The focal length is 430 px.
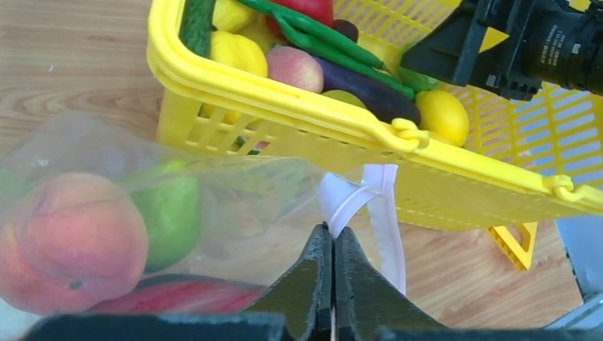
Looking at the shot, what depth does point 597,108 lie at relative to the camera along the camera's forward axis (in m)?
0.429

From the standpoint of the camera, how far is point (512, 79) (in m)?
0.350

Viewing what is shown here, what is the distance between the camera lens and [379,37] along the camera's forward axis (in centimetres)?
59.9

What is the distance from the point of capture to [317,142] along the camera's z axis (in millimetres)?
264

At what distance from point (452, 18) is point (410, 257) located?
29.2 centimetres

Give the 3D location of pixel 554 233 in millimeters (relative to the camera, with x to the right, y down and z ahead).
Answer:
(420, 104, 678)

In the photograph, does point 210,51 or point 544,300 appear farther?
point 544,300

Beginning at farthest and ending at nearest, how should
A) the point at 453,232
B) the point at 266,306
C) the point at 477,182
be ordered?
1. the point at 453,232
2. the point at 477,182
3. the point at 266,306

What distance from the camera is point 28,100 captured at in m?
0.397

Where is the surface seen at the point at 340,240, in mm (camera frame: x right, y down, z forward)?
(12, 21, 127)

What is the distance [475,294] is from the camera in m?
0.558

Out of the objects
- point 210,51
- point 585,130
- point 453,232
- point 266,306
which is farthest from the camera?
point 453,232

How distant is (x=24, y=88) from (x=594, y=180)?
544mm

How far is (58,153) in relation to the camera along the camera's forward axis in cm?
37.6

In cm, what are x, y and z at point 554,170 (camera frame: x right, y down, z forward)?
(28.1, 0.0, 45.6)

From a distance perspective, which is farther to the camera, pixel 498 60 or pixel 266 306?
pixel 498 60

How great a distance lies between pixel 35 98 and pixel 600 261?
33.13 inches

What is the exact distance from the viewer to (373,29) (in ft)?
1.916

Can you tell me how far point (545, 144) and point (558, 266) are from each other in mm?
294

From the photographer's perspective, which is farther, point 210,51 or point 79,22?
point 79,22

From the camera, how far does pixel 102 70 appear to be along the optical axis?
0.434 metres

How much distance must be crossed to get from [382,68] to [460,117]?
12.0 centimetres

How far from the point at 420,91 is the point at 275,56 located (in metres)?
0.223
